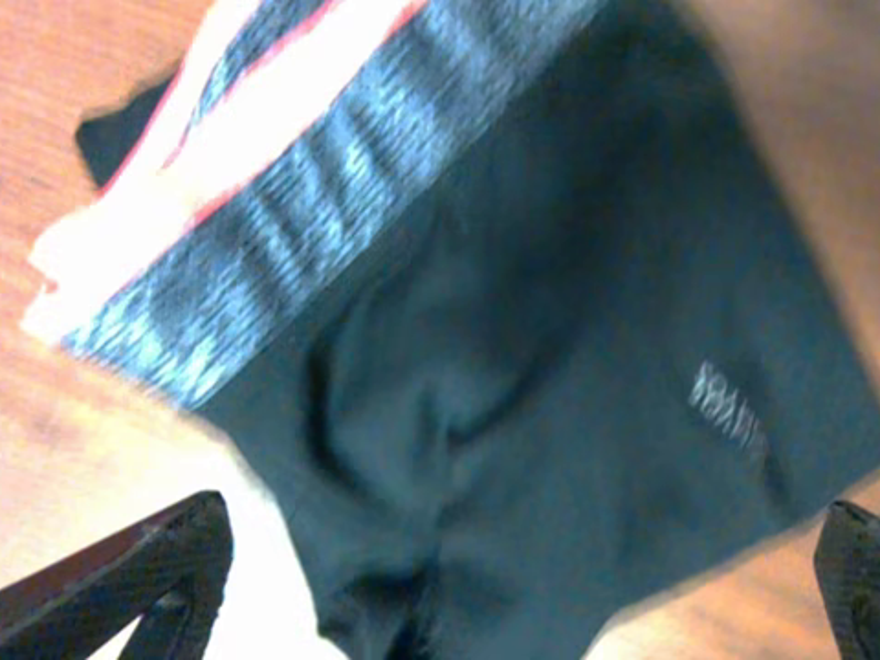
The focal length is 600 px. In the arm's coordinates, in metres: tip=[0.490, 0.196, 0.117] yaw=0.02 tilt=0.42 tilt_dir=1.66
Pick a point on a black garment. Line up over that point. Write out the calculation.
Black garment: at (499, 439)
Going straight down, the gripper lands at: (537, 420)
Offset right in the picture ≈ -0.013 m
Offset up in the picture ≈ -0.007 m
Picture right, in the arm's axes = (cos(yaw), sin(yaw)) = (cos(0.02), sin(0.02)) = (1.000, 0.020)
Picture up, in the arm's axes = (-sin(yaw), cos(yaw)) = (-0.020, 1.000)
Move = offset right × picture right + offset up × picture up = -0.013 × (1.000, 0.020) + (-0.007) × (-0.020, 1.000) = (-0.013, -0.007) m
Target = tip + move = (0.490, 0.196) + (-0.013, -0.007) = (0.477, 0.189) m
Distance to move = √((-0.013)² + (-0.007)²) = 0.015 m
Already lined up (within 0.02 m)? 0.015 < 0.02, so yes
